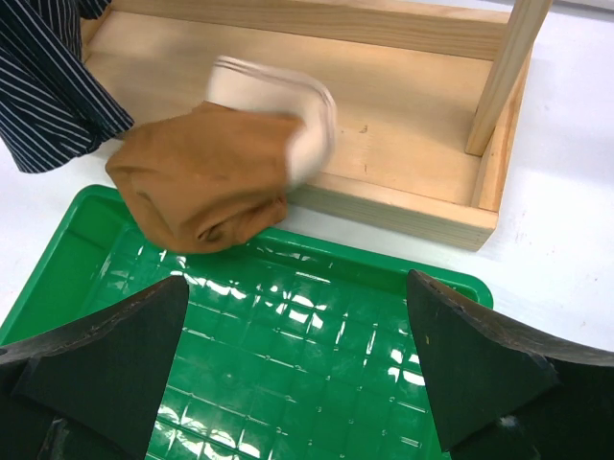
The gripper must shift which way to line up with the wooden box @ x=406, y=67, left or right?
right
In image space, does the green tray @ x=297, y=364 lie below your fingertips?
yes
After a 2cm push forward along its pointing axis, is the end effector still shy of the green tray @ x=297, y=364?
yes
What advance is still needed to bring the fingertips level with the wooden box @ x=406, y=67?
around 33.2cm
